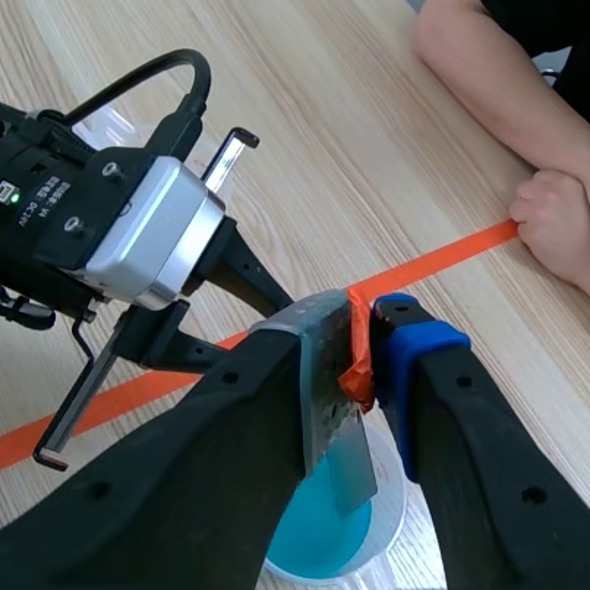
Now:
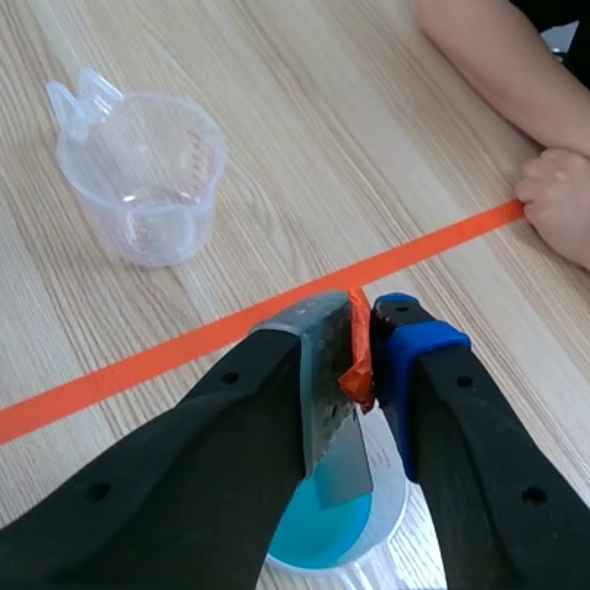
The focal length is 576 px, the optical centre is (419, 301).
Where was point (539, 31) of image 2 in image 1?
[531, 57]
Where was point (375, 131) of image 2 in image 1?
[373, 154]
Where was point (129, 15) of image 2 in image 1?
[137, 45]
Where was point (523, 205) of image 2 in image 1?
[517, 225]
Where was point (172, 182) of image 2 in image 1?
hidden
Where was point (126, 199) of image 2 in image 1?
hidden
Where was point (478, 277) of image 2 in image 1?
[473, 295]
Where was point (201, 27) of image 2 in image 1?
[206, 55]
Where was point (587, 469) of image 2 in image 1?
[579, 481]
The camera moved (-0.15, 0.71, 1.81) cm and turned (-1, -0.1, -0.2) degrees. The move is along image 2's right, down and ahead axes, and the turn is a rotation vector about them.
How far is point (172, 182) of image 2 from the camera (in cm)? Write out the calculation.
Same point in image 1: hidden, so can't triangulate
Depth by eye ≈ 42.7 cm
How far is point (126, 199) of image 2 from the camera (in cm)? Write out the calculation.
Same point in image 1: hidden, so can't triangulate
Depth by eye ≈ 41.6 cm
